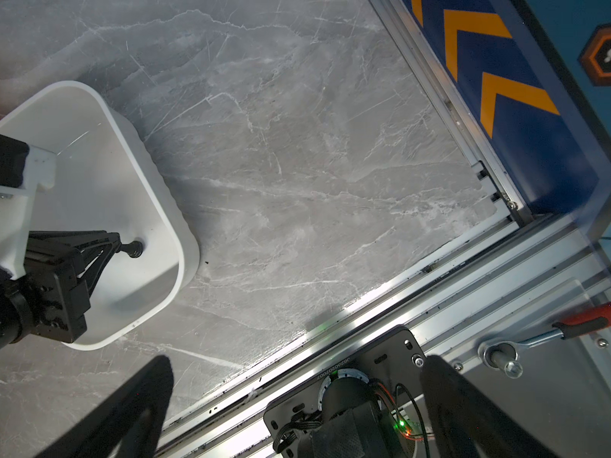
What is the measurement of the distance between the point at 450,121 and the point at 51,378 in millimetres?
581

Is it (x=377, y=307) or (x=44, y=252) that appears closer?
(x=44, y=252)

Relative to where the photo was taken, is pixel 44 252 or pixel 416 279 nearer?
pixel 44 252

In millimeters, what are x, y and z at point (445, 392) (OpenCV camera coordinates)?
(43, 48, 83)

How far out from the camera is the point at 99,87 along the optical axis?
12.38 inches

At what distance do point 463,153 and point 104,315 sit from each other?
46.4 centimetres

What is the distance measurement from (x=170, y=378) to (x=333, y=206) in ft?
0.79

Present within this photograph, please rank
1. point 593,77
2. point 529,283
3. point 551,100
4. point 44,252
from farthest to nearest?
point 529,283
point 551,100
point 593,77
point 44,252

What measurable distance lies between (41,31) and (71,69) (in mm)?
66

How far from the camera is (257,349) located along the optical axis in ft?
1.03

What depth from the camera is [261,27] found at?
0.31 m

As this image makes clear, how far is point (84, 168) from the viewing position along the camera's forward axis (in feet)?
1.03

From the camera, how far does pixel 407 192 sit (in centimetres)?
30.4

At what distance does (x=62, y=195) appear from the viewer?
1.030 feet

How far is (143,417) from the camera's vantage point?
3.11 inches

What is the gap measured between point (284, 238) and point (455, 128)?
0.773 ft

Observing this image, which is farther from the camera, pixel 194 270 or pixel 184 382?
pixel 184 382

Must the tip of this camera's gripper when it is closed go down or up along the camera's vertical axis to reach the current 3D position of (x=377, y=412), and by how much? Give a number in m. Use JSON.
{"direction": "down", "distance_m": 0.080}

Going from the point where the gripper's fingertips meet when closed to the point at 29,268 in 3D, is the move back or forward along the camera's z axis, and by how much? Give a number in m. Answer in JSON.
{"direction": "forward", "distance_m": 0.082}

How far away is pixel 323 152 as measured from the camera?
306mm

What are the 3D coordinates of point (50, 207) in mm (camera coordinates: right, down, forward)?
(-320, -26, 310)

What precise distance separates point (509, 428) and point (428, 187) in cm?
27.1

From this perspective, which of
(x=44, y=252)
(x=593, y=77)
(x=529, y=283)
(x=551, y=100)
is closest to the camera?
(x=44, y=252)

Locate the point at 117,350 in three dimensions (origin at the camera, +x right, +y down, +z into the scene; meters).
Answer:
(-0.238, 0.143, 0.320)

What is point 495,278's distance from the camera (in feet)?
1.00

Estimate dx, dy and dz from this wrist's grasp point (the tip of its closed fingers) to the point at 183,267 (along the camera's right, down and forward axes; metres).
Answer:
(-0.115, -0.013, 0.153)

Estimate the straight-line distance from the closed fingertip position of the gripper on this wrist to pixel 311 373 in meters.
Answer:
0.24
